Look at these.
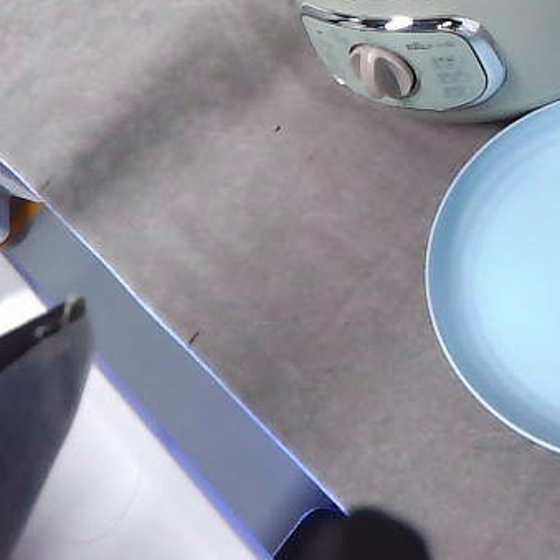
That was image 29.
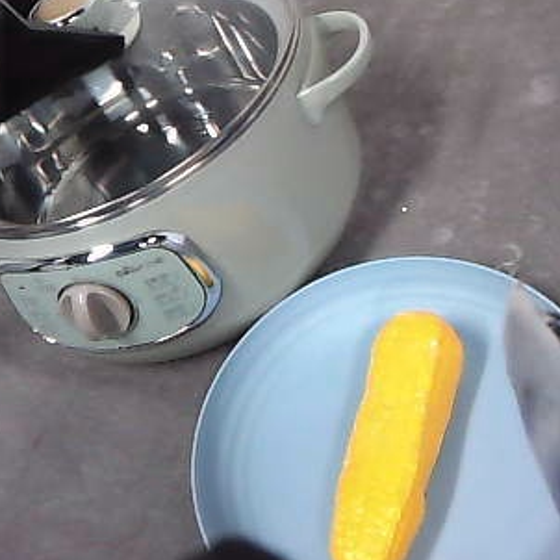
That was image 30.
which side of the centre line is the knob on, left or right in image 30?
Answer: Left.
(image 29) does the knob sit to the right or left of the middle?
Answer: Right.
